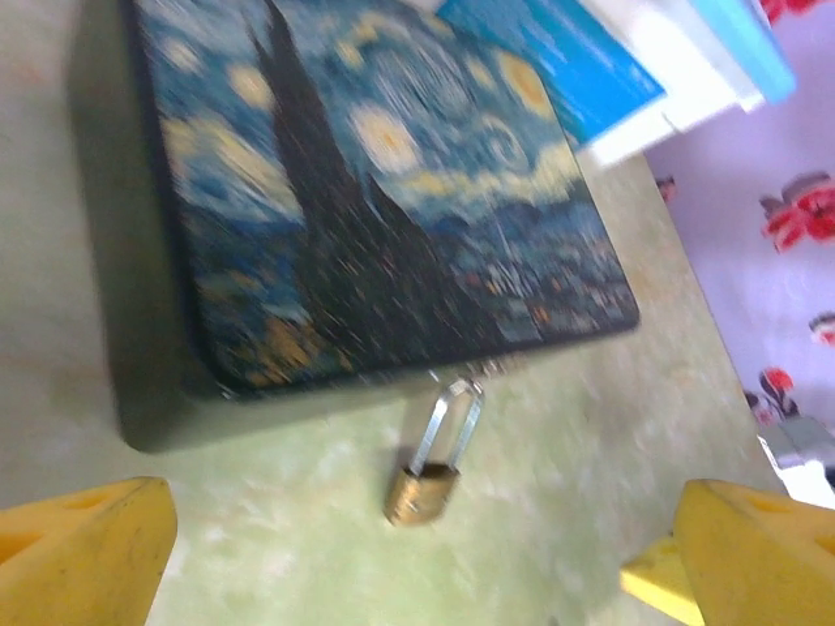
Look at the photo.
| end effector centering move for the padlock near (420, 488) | Left 1 millimeter and down 103 millimeters |
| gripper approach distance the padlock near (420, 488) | 89 millimeters |
